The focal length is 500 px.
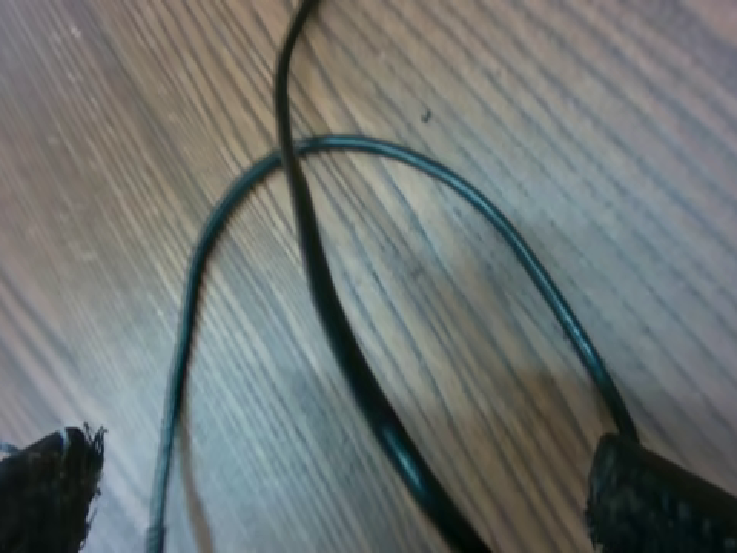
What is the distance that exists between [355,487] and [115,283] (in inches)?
5.04

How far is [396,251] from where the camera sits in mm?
179

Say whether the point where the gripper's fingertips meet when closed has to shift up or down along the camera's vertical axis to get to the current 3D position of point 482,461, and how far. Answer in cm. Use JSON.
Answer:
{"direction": "down", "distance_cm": 2.9}

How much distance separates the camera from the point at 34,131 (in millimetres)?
216

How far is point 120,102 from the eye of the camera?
20.5 cm

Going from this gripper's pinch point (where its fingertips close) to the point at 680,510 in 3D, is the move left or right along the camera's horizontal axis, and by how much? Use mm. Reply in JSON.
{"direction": "right", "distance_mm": 48}

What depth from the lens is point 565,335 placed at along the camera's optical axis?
0.545ft

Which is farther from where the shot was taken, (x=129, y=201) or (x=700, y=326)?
(x=129, y=201)

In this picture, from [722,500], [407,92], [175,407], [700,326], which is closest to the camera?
[722,500]

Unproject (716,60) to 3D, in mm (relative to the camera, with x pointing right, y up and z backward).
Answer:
(108, 67, -157)

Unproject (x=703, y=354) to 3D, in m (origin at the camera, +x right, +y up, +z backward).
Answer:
(0.104, -0.024, -0.157)

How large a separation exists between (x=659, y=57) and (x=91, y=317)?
234mm

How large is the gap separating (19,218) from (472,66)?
204 mm

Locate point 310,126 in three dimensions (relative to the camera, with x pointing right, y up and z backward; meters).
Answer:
(-0.022, 0.056, -0.186)

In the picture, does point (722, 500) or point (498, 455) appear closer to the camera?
point (722, 500)

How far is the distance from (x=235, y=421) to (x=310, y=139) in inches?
4.42

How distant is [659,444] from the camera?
0.160 meters

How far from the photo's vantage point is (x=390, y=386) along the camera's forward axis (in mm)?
179

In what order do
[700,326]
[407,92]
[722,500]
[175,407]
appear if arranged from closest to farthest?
1. [722,500]
2. [700,326]
3. [407,92]
4. [175,407]

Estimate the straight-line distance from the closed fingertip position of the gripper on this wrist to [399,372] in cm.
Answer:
8.5

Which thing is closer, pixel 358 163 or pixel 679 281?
pixel 679 281

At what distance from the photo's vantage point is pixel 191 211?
19.8cm

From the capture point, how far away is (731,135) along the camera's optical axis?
15.6cm

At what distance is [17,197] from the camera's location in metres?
0.218

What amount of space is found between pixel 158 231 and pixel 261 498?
0.114 metres

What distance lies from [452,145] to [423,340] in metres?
0.069

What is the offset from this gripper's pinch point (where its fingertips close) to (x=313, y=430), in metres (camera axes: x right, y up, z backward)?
(-0.017, -0.023, -0.091)
